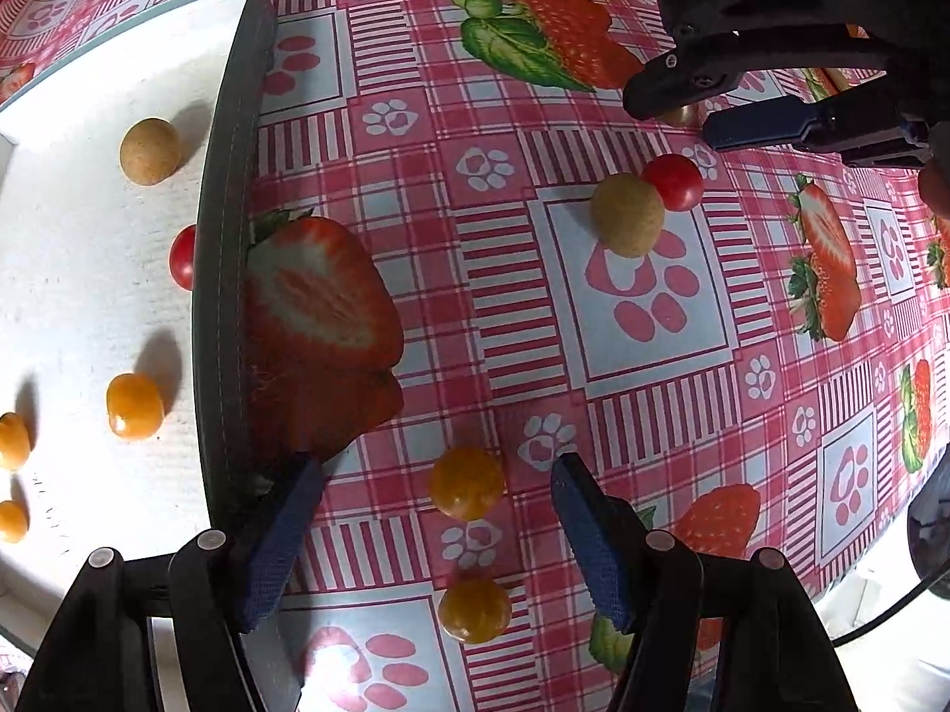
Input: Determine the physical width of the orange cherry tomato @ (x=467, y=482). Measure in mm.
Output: About 22 millimeters
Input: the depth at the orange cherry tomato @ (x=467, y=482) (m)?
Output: About 0.107 meters
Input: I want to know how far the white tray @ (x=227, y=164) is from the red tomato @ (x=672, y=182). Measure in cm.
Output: About 14.5 centimeters
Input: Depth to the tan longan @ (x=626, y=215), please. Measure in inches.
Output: About 4.3 inches
